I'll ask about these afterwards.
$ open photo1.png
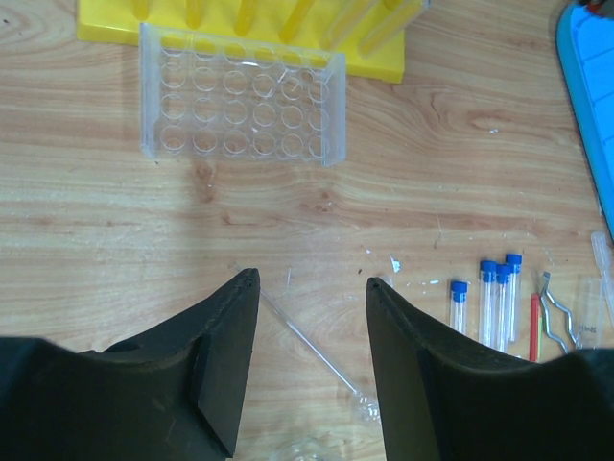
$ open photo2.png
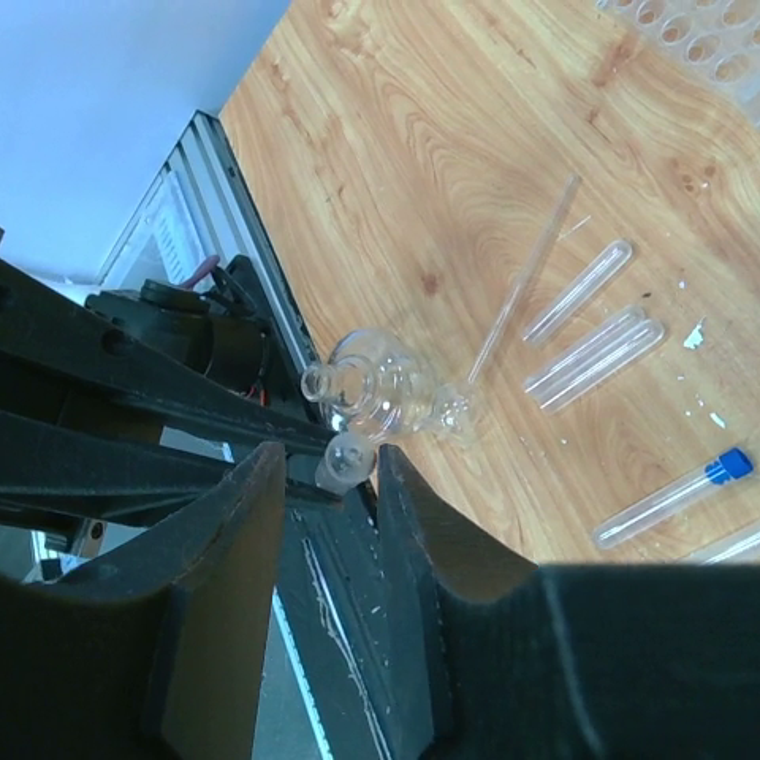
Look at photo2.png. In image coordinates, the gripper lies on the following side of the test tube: left.
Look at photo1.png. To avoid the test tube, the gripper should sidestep left.
